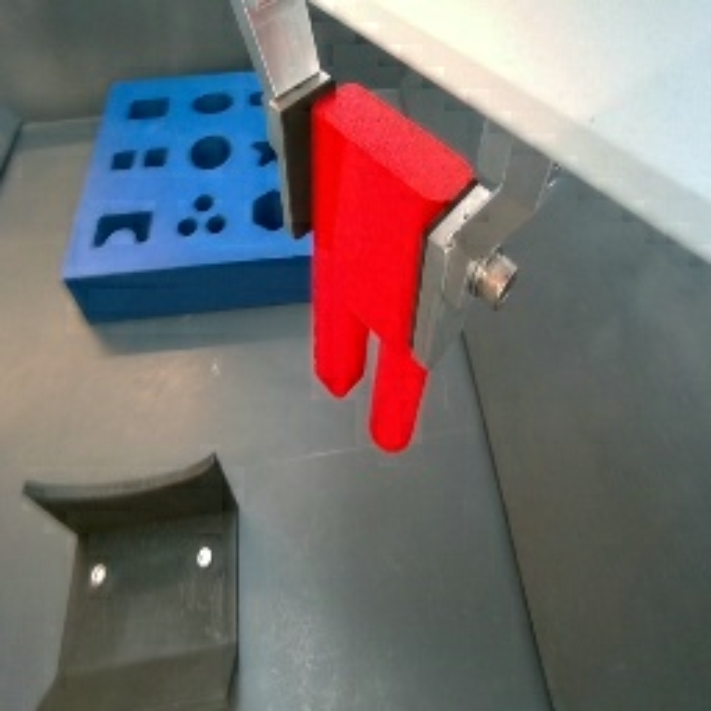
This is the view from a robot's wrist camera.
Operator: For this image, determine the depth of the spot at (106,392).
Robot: 38.4 cm or so.
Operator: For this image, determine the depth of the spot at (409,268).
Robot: 12.2 cm or so.
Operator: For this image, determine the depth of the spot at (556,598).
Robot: 29.0 cm or so.
